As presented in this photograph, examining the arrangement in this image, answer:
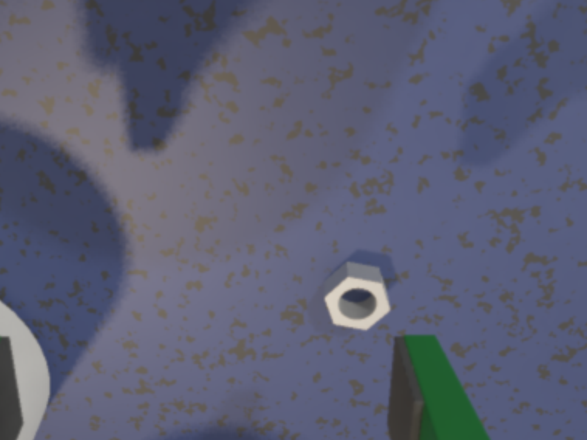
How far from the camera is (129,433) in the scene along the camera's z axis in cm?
20.3

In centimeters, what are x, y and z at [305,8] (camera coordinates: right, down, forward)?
(0.2, -4.0, 15.0)

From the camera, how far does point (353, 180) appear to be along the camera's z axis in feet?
0.548

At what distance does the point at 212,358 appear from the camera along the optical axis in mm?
191

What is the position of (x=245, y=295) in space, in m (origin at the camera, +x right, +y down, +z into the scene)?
(-0.011, 0.018, 0.181)

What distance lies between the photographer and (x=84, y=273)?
0.179 meters

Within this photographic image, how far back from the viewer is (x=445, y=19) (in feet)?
0.494

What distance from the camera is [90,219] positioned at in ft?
0.564

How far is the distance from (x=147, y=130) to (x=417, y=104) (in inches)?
2.18

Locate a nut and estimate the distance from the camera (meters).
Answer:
(357, 310), 0.179 meters

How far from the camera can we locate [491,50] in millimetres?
153

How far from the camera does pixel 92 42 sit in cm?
15.3
